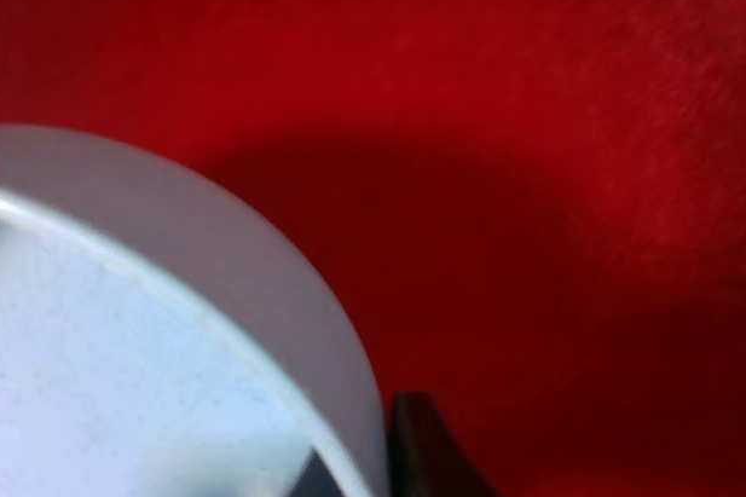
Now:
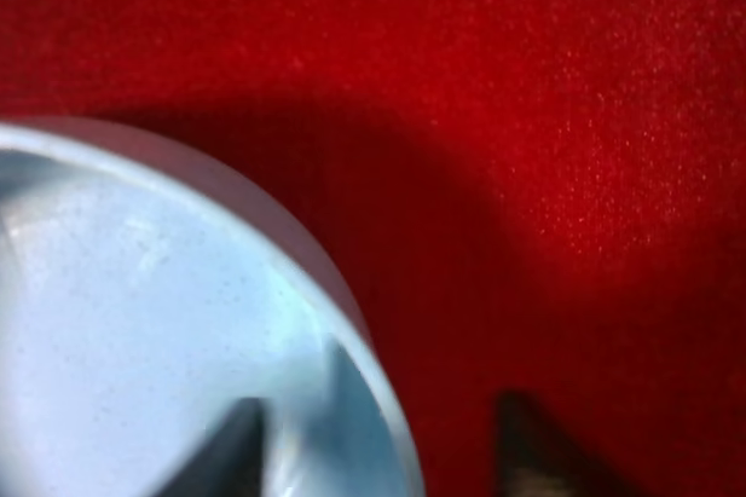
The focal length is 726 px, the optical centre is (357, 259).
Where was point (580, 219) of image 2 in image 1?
[599, 234]
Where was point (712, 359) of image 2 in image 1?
[699, 350]
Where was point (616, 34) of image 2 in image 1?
[628, 95]
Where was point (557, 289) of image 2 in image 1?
[579, 289]
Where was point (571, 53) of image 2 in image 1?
[594, 108]
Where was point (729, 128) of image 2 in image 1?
[713, 169]
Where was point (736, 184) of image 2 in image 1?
[719, 212]
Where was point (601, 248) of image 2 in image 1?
[614, 258]
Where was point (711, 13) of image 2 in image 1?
[700, 82]
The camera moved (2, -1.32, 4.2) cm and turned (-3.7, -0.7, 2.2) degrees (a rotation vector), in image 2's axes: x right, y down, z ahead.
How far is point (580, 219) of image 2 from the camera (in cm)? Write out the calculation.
In image 1: (599, 234)
Lens distortion: small
Corrected for the turn = (599, 234) rotated by (3.7, 0.7, -2.2) degrees = (608, 177)
Shift in y = 177 - 219 = -42 px
Pixels from centre = 177 - 259 = -82 px
Depth = (focal length * move down - pixels from centre * move ahead) / shift = (726 * (-1.32) - (-82) * 4.2) / (-42) = (-958.32 - (-344.4)) / (-42) = -613.92 / (-42) = 14.6 cm
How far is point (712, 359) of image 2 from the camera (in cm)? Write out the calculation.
In image 1: (699, 350)
Lens distortion: small
Corrected for the turn = (699, 350) rotated by (3.7, 0.7, -2.2) degrees = (710, 290)
Shift in y = 290 - 359 = -69 px
Pixels from centre = 290 - 259 = 31 px
Depth = (focal length * move down - pixels from centre * move ahead) / shift = (726 * (-1.32) - 31 * 4.2) / (-69) = (-958.32 - 130.2) / (-69) = -1088.52 / (-69) = 15.8 cm
